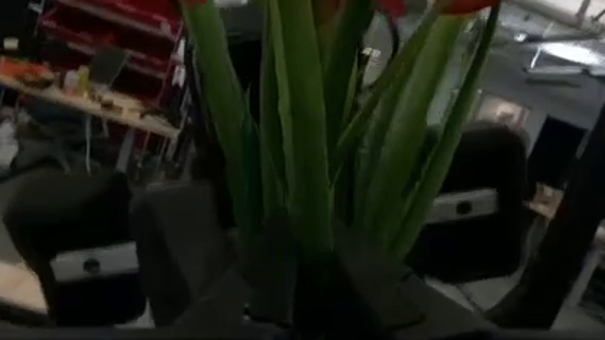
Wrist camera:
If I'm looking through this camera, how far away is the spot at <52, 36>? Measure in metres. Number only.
3.33
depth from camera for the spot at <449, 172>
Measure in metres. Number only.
0.18
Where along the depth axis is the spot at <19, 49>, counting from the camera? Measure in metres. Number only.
2.82
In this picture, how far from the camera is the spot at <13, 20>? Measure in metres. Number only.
3.80
